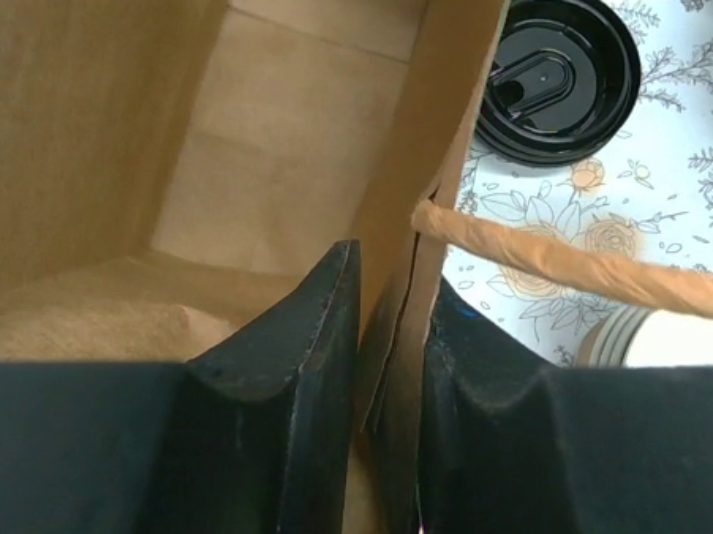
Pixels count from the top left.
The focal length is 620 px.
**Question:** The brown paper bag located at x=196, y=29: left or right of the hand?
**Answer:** left

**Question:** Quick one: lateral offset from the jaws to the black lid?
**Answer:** right: 9.4 centimetres

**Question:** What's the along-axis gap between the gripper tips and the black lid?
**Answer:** 17.1 centimetres

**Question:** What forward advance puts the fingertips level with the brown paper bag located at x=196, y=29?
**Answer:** 14.5 centimetres

